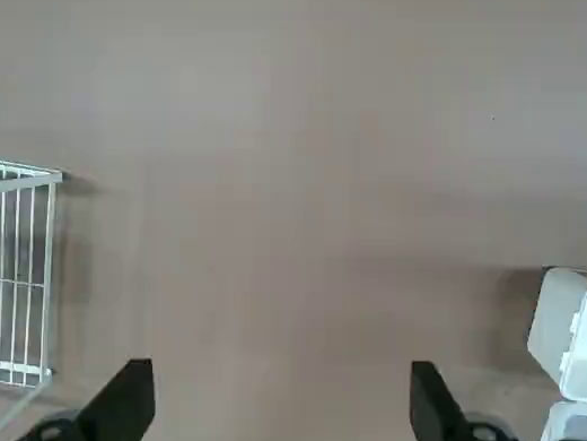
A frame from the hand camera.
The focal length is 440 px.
From the viewpoint of this photo, the surface at (488,120) is 564 millimetres away.
The straight-line distance between the surface at (488,120) and the surface at (356,326) is 332 millimetres.
Measured from the camera, the surface at (502,193) is 580 millimetres away.
